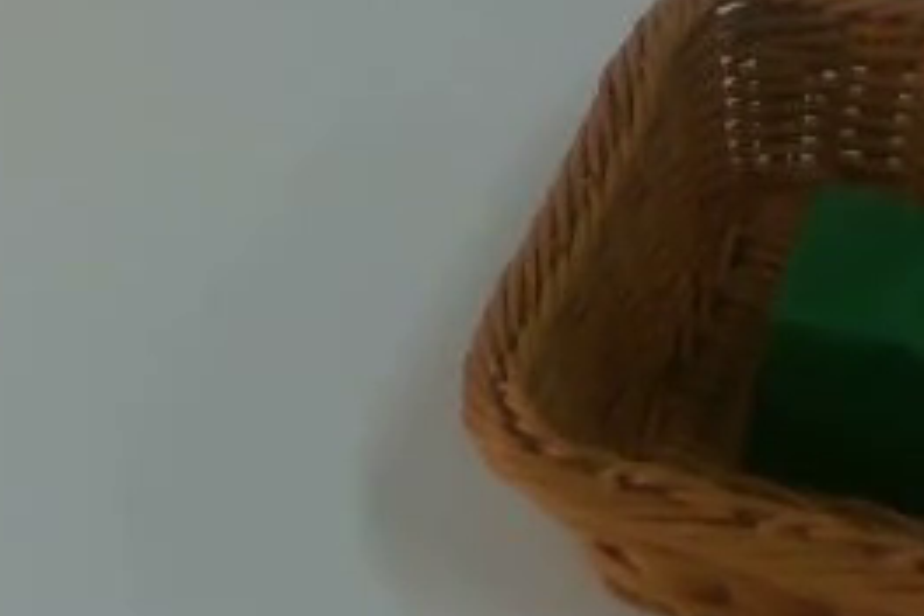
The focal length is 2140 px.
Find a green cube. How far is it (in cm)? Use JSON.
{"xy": [894, 299], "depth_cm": 47.0}
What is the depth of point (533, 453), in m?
0.443
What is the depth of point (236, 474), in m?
0.529
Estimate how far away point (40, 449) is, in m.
0.536
